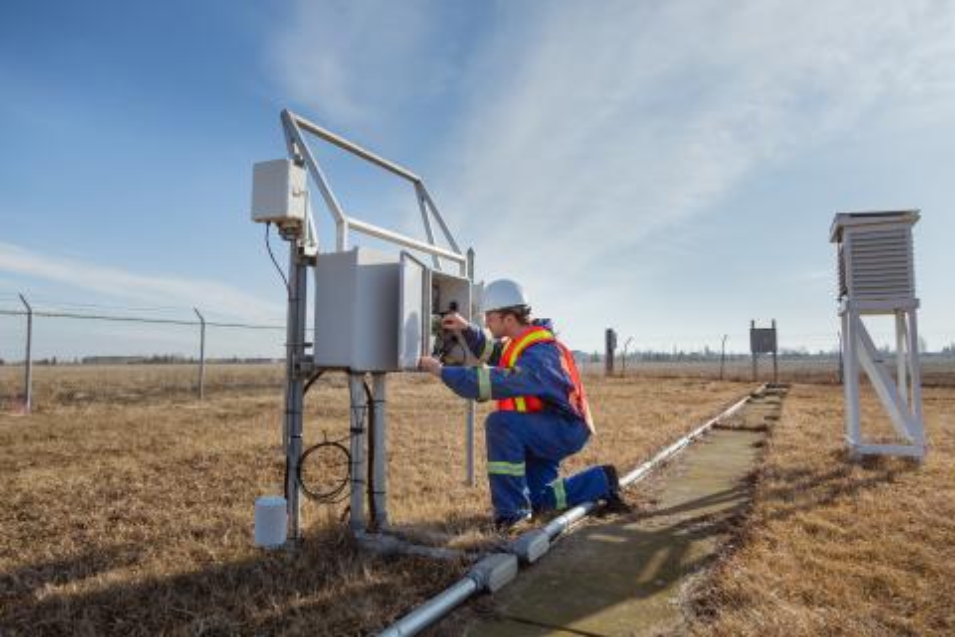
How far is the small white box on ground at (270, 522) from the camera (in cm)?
335.7
